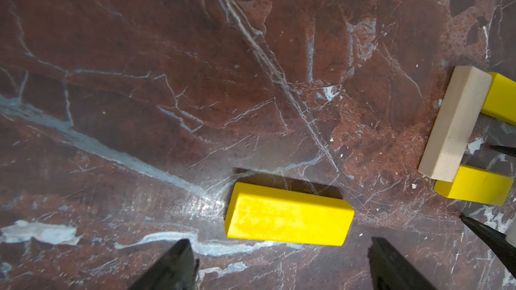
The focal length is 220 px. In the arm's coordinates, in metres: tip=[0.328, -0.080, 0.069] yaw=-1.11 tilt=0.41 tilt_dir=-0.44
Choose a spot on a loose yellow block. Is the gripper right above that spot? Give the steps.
Loose yellow block: at (289, 216)
Spot straight below the gripper: (258, 198)
Offset right in the image ≈ 0.021 m
Offset up in the image ≈ -0.016 m
Image right, in the arm's axes = (cos(yaw), sin(yaw)) = (cos(-1.11), sin(-1.11)) = (0.445, -0.896)
Image up, in the arm's axes = (-sin(yaw), cos(yaw)) = (0.896, 0.445)
Move = offset right * image right + offset up * image up = 0.021 * (0.445, -0.896) + (-0.016) * (0.896, 0.445) = (-0.005, -0.026) m
Goal = tip + move = (0.328, -0.080) + (-0.005, -0.026) = (0.323, -0.106) m
Length of the move = sqrt((-0.005)^2 + (-0.026)^2) = 0.026 m
Lined up (within 0.02 m)? 0.026 >= 0.02, so no
